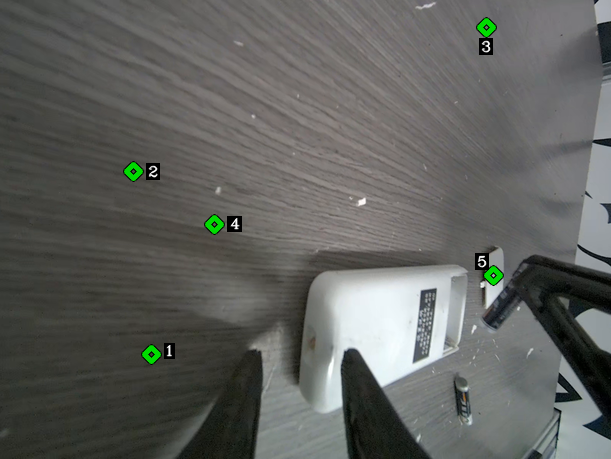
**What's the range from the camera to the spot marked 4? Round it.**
Its depth is about 3 in.

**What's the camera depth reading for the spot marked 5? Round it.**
10 in or so.

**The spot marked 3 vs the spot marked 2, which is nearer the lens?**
the spot marked 2

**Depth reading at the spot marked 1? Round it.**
About 3 in from the camera.

